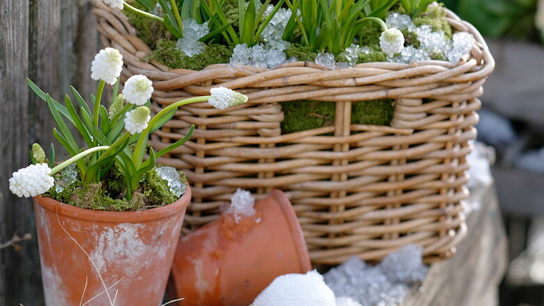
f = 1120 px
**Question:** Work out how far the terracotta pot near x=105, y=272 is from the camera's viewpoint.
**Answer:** approx. 753 mm

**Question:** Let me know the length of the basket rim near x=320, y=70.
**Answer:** approx. 300 mm

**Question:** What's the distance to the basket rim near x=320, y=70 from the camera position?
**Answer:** approx. 818 mm

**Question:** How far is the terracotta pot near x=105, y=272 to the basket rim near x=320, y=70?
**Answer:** approx. 211 mm

